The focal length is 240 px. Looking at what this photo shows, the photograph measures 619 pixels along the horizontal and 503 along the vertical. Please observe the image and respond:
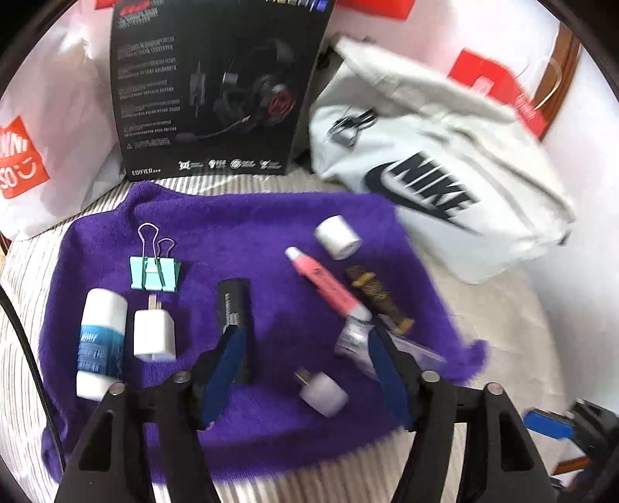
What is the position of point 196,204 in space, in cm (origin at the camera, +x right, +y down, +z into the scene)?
(-9.5, -5.6, 18.5)

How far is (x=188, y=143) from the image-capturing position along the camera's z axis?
8.39 inches

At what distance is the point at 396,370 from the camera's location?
7.7 cm

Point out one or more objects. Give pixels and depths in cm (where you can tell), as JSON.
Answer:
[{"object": "white-and-blue balm tube", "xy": [101, 342]}, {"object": "pink marker", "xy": [327, 284], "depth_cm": 19.4}, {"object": "purple terry towel", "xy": [270, 228], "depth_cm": 22.0}]

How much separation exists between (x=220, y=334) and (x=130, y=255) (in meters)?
0.113

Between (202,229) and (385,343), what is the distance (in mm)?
179

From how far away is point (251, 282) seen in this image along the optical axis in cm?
19.1

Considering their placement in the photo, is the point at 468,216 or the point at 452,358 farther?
the point at 468,216

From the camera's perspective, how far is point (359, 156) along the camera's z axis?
23.7cm

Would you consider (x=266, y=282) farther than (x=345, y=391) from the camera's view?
Yes

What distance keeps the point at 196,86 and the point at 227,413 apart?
280 millimetres

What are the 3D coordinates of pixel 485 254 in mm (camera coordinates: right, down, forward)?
(207, -16, 216)

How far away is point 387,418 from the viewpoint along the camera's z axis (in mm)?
148

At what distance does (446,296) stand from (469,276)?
0.169 feet

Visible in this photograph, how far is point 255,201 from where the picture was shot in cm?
20.2

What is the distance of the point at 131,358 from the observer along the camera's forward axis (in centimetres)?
13.1

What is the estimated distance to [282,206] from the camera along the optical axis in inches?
8.37
